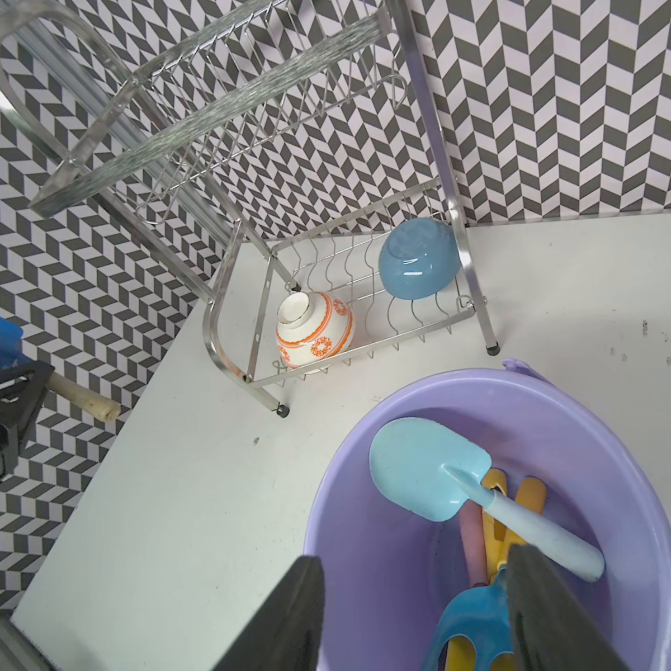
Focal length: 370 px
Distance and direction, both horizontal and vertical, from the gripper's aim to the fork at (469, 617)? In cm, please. 5.1 cm to the right, 17.5 cm down
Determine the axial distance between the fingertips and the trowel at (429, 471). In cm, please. 16.1 cm
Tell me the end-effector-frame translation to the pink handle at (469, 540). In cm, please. 6.6 cm to the right, 19.6 cm down, 16.3 cm forward
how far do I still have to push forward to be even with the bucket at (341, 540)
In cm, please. 11.5 cm
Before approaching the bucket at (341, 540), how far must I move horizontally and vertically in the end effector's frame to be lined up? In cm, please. 3.6 cm to the left, 13.7 cm down
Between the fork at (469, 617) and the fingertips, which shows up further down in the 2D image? The fork at (469, 617)
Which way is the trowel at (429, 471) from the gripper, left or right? Right
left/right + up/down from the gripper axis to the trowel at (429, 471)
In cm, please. 2.7 cm to the right, 12.0 cm down
